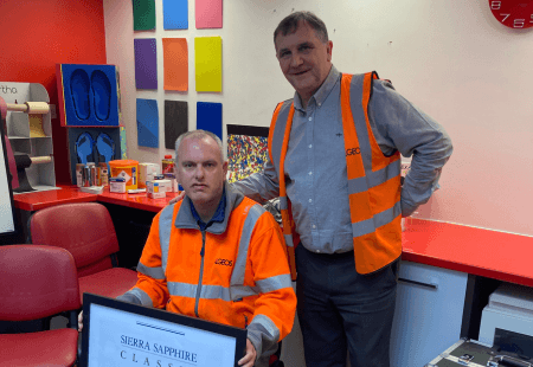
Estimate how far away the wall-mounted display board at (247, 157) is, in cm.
256.4
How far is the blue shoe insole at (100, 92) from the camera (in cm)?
336.5
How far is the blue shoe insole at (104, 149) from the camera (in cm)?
343.4
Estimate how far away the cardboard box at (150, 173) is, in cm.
317.0
